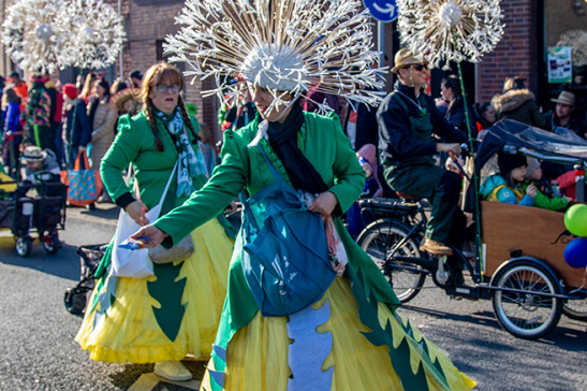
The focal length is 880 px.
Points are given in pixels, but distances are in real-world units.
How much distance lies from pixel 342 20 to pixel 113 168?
207 centimetres

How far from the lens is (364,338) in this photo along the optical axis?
4.01 meters

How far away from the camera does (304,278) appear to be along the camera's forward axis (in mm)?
3905

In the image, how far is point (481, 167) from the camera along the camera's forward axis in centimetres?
668

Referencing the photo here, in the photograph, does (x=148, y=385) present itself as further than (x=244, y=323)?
Yes

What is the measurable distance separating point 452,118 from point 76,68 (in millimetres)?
13984

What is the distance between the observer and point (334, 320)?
396 cm

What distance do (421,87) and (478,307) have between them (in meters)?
1.89

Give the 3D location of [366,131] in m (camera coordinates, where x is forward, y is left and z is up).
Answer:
(9.24, -0.77, 0.67)

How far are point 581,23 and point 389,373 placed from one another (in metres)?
9.85

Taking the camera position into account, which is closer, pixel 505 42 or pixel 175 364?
pixel 175 364

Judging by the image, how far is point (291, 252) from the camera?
3.96 m

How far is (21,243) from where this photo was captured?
10.1m

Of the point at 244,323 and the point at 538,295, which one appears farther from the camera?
the point at 538,295

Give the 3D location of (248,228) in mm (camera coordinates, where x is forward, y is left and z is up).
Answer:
(4105, 208, -152)

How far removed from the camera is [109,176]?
5.61m

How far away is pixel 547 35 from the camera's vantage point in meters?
13.0

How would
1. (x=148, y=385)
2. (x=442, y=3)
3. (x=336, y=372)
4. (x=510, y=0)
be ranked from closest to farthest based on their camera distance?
(x=336, y=372)
(x=148, y=385)
(x=442, y=3)
(x=510, y=0)

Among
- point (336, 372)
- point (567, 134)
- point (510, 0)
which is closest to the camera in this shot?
point (336, 372)

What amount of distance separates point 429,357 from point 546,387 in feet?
4.56

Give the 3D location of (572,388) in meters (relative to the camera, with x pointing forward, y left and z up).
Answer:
(5.29, -1.68, -1.16)

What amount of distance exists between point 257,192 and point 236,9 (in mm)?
871

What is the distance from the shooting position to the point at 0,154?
56.9ft
